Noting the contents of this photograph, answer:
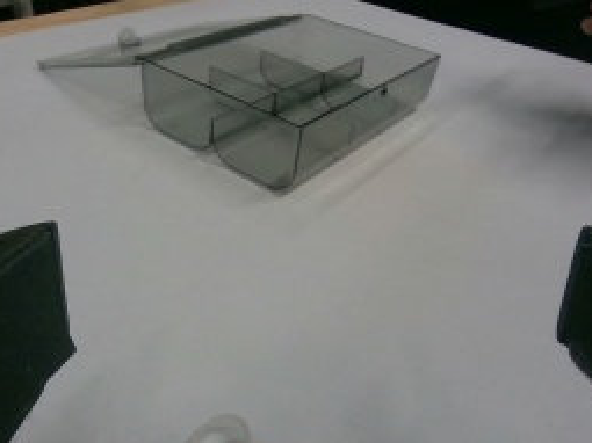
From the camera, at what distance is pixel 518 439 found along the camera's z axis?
18.6 cm

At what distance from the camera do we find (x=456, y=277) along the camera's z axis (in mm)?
252

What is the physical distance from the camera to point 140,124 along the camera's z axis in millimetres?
332

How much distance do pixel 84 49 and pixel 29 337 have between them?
0.41 m

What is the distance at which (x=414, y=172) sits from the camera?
1.077 feet

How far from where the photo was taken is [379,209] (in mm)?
289

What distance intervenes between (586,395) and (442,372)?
58mm

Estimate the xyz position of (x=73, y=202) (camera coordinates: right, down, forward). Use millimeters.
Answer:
(-116, -10, 255)

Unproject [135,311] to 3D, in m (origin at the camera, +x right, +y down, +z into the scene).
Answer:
(-0.066, 0.037, 0.204)

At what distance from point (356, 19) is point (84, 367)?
53.4 centimetres

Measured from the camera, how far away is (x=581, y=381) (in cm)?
21.2

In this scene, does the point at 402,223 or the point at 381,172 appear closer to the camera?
the point at 402,223

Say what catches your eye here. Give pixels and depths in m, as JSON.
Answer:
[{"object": "open compartment box", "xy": [296, 100], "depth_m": 0.367}, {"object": "white table", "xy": [423, 281], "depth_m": 0.246}]

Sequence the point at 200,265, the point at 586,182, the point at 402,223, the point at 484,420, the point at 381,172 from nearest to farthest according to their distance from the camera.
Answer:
the point at 484,420 < the point at 200,265 < the point at 402,223 < the point at 381,172 < the point at 586,182

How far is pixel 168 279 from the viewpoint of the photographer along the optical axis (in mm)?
222

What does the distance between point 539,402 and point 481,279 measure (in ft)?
0.23

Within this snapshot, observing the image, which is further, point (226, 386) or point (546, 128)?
point (546, 128)

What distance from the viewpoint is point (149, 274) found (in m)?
0.22
